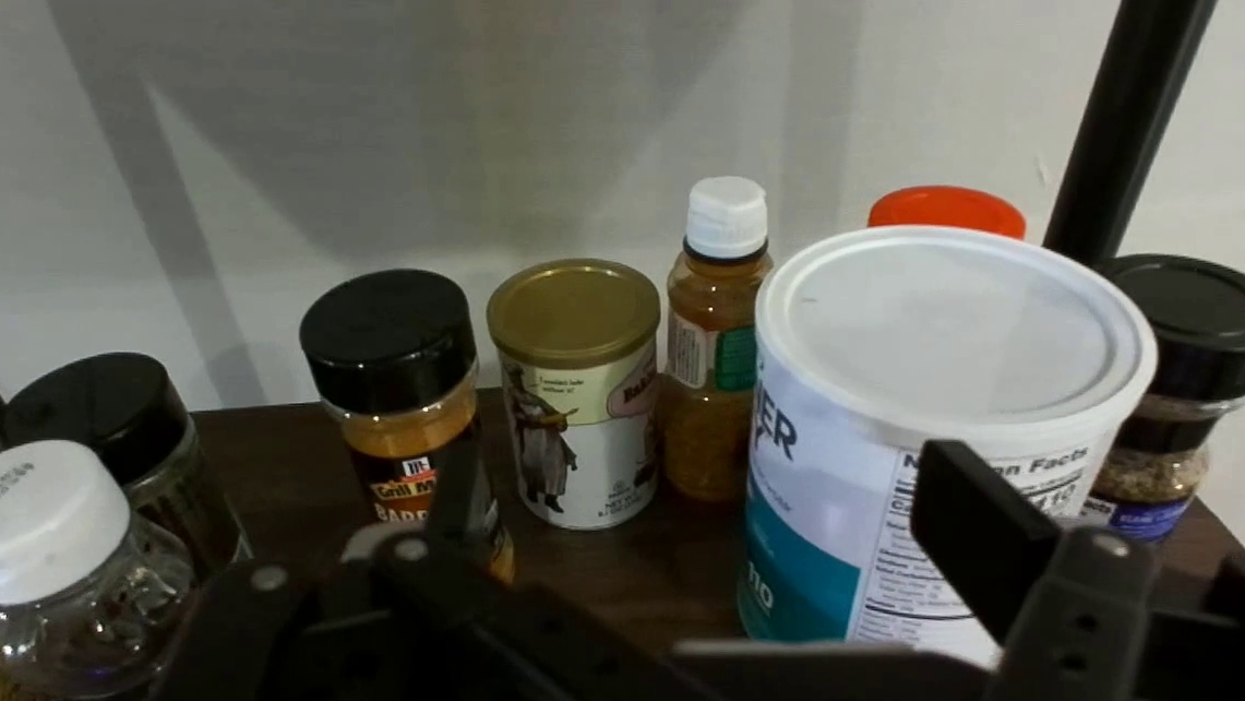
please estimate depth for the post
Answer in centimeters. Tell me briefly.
Somewhere near 31.7 cm.
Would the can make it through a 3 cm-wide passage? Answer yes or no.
No
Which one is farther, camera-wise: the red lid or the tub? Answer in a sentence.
The red lid lies farther out.
